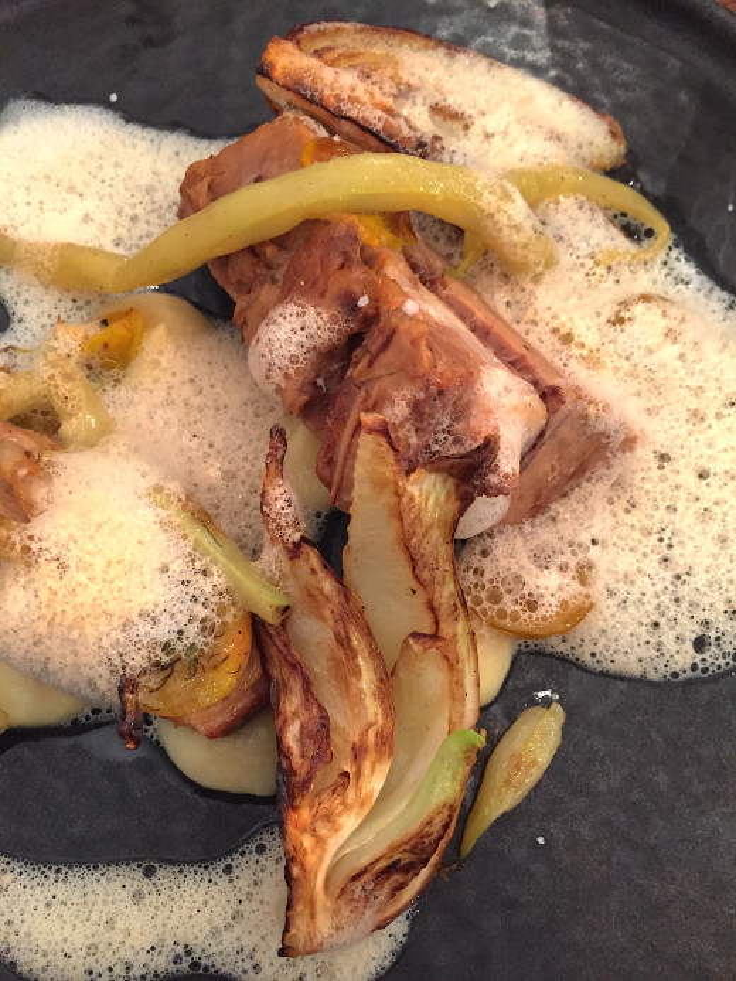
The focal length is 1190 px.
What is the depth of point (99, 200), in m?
0.226
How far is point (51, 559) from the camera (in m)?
0.198
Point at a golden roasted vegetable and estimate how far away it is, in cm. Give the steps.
Pixel: (331, 690)
Endpoints: (353, 940), (382, 426)
Apparent size = √((382 − 353)² + (940 − 426)²) = 515 px
Physical size ≈ 7.9 cm
Distance from the camera = focal length × physical size ÷ apparent size = 1190 × 7.9 ÷ 515 = 18.3 cm
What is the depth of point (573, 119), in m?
0.225
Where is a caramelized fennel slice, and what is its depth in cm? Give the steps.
Pixel: (319, 711)
Endpoints: (276, 426), (327, 944)
Apparent size = √((327 − 276)² + (944 − 426)²) = 521 px
Physical size ≈ 7.9 cm
Distance from the camera = focal length × physical size ÷ apparent size = 1190 × 7.9 ÷ 521 = 18.0 cm
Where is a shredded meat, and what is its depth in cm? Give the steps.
Pixel: (397, 347)
Endpoints: (188, 177), (566, 487)
Apparent size = √((566 − 188)² + (487 − 177)²) = 489 px
Physical size ≈ 7.8 cm
Distance from the camera = focal length × physical size ÷ apparent size = 1190 × 7.8 ÷ 489 = 19.0 cm
